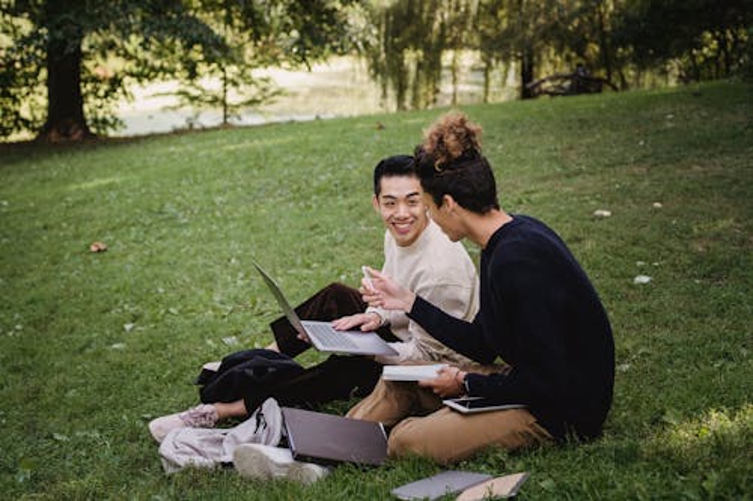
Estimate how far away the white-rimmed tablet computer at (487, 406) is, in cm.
357.0
